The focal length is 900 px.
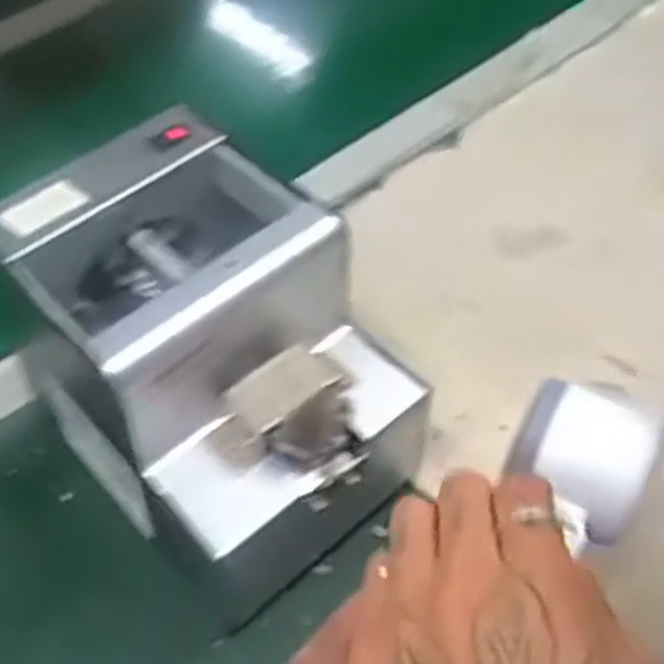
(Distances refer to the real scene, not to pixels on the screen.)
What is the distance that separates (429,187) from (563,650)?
0.377 meters

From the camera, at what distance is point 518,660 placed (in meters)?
0.277

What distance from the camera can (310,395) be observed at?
38.2cm

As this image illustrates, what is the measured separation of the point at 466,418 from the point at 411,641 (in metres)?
0.211

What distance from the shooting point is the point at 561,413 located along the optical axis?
393 millimetres

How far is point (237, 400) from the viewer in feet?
1.269

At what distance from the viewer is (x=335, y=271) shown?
41.0 cm

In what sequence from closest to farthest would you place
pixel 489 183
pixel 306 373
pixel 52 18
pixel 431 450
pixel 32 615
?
pixel 306 373 → pixel 32 615 → pixel 431 450 → pixel 489 183 → pixel 52 18

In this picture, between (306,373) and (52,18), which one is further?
(52,18)

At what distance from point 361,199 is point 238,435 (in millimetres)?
258

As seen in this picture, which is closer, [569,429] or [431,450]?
[569,429]

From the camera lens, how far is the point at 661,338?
529 millimetres

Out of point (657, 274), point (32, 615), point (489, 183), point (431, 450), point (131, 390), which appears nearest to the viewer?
point (131, 390)

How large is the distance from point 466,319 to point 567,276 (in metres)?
0.074

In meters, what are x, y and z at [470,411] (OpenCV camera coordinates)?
(0.073, 0.042, 0.498)

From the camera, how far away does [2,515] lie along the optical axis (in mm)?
454

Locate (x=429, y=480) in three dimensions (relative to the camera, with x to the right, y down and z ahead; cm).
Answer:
(4.8, 7.5, 47.3)

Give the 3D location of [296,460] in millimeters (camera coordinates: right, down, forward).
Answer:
(-16, 54, 387)

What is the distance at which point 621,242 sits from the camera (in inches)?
22.58

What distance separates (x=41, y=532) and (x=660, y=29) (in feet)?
1.893

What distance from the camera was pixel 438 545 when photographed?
315mm

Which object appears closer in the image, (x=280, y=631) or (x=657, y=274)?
(x=280, y=631)
